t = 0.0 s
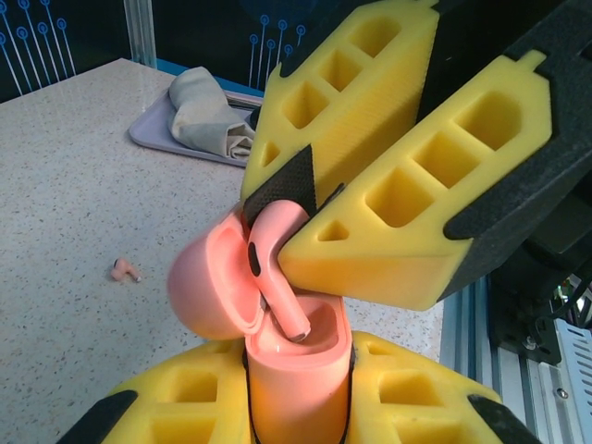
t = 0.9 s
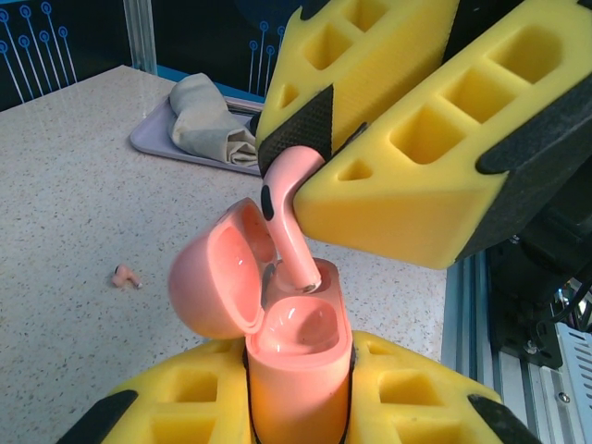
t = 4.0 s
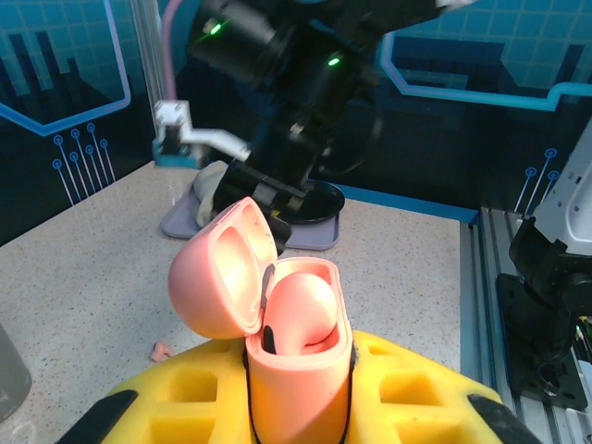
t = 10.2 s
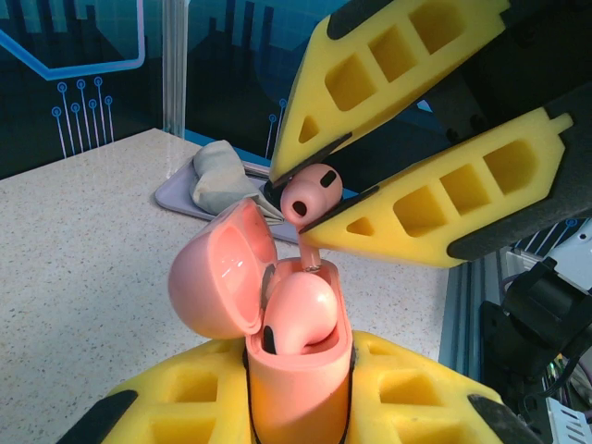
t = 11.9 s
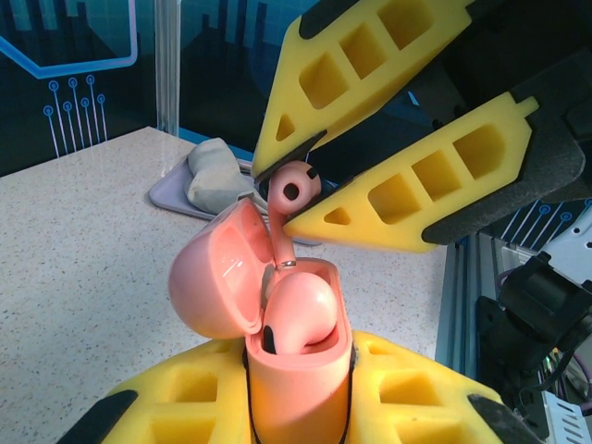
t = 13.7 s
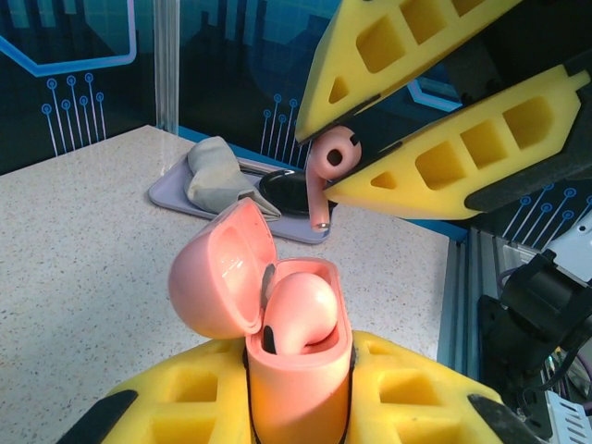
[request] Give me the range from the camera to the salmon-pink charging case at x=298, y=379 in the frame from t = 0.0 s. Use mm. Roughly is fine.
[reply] Roughly 63 mm.
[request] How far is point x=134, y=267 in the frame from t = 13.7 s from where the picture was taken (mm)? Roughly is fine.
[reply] Roughly 465 mm.
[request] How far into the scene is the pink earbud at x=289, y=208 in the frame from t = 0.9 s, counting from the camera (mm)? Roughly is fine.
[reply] Roughly 76 mm.
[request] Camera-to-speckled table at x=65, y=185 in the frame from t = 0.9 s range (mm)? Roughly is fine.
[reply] Roughly 460 mm.
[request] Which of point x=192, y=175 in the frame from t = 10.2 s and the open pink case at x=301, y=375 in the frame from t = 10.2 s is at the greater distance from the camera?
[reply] Point x=192, y=175 in the frame from t = 10.2 s.
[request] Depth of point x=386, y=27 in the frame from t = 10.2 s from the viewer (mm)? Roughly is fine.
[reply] Roughly 81 mm.
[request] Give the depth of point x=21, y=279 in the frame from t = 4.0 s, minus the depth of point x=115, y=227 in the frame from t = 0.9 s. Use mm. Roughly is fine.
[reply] 97 mm.
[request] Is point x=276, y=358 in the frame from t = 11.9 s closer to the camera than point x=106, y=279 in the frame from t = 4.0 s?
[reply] Yes.
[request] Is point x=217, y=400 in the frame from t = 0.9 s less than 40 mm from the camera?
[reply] No.
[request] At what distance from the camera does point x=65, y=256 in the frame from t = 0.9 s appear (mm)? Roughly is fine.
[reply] Roughly 379 mm.
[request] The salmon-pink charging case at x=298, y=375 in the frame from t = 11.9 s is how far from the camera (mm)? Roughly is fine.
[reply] Roughly 65 mm.
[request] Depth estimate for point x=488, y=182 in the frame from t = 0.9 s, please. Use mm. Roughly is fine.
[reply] Roughly 58 mm.
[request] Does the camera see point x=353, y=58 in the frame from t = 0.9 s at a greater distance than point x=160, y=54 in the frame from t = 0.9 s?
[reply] No.
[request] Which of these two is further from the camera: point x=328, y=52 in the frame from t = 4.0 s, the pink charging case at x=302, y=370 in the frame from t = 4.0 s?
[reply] Point x=328, y=52 in the frame from t = 4.0 s.
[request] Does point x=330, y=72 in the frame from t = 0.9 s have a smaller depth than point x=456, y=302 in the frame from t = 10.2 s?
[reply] Yes.
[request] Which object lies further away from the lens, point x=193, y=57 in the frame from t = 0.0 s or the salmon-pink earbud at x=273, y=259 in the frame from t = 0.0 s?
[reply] Point x=193, y=57 in the frame from t = 0.0 s.
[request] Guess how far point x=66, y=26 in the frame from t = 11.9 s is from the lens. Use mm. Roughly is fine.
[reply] Roughly 593 mm.
